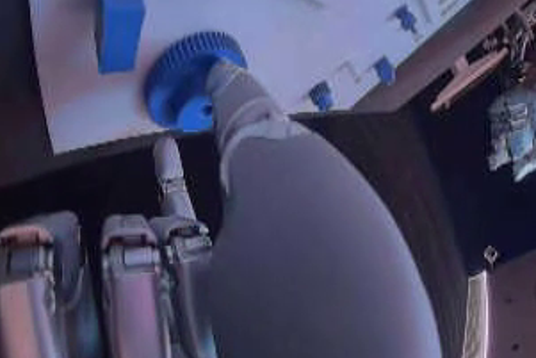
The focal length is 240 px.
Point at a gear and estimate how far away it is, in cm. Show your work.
Position in the image: (182, 77)
Edge pixels: (163, 126), (218, 32)
Size in the image = √((218 - 163)² + (126 - 32)²) = 109 px
True size ≈ 5.3 cm
Depth = focal length × true size / size in the image = 240 × 5.3 / 109 = 11.7 cm
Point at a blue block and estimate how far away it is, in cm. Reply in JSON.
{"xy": [120, 16], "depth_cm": 5.7}
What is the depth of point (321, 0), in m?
0.114
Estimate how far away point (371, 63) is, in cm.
23.7
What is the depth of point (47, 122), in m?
0.103
